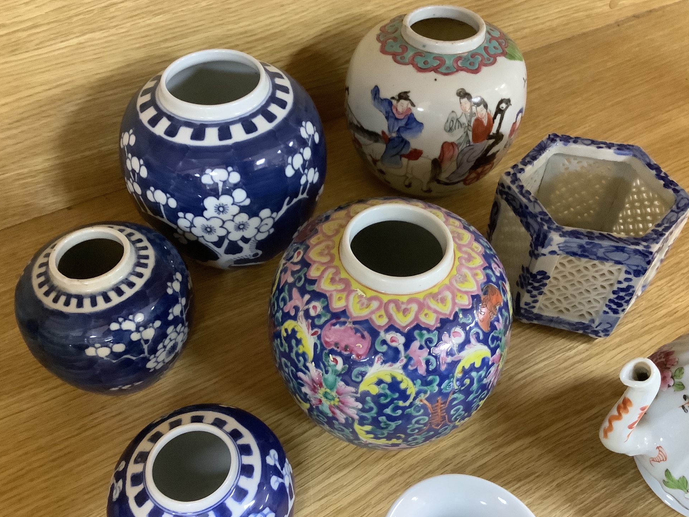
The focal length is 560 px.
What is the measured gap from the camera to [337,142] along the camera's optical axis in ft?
2.68

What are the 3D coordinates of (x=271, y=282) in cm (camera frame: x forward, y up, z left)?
(66, -3, 9)

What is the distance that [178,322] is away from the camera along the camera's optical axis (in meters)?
0.52

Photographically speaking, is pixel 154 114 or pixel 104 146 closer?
pixel 154 114

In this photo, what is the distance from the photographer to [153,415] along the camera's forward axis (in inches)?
21.5

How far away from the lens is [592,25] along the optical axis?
978mm

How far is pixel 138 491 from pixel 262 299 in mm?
278

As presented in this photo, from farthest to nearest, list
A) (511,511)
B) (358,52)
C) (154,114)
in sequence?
(358,52) → (154,114) → (511,511)

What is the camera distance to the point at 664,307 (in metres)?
0.62

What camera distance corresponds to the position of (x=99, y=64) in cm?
63

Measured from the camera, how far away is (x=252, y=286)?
655 mm

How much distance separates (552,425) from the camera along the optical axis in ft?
1.78

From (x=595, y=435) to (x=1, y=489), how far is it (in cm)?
54

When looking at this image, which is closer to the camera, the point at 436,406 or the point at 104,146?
the point at 436,406

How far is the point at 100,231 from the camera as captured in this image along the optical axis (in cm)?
51

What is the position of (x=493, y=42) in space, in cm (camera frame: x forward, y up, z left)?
(62, 24, -16)

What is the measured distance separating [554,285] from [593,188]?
5.6 inches

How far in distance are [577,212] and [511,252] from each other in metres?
0.13

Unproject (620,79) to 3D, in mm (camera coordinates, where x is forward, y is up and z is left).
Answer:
(894, 282, -436)

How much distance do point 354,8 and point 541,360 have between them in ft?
1.63

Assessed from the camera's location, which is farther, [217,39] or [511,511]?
[217,39]

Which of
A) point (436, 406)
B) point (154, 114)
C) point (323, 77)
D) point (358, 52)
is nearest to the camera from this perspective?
point (436, 406)

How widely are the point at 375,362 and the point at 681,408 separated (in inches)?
9.5
